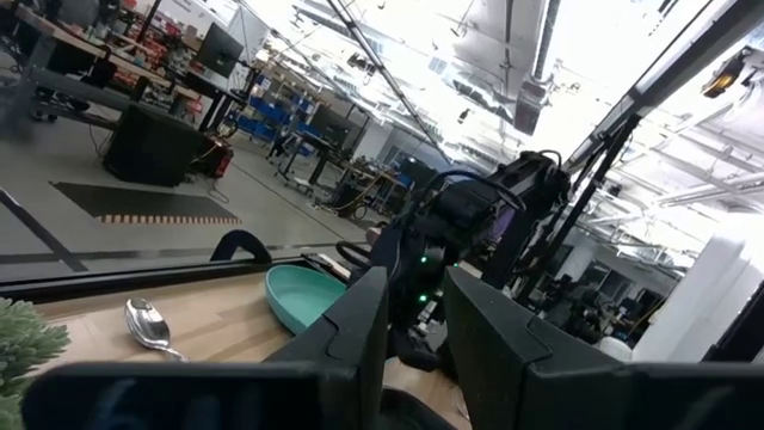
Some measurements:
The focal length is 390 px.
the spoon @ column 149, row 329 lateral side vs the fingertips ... Left.
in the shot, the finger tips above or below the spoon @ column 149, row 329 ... Above.
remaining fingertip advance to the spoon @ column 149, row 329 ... 23.9 centimeters.
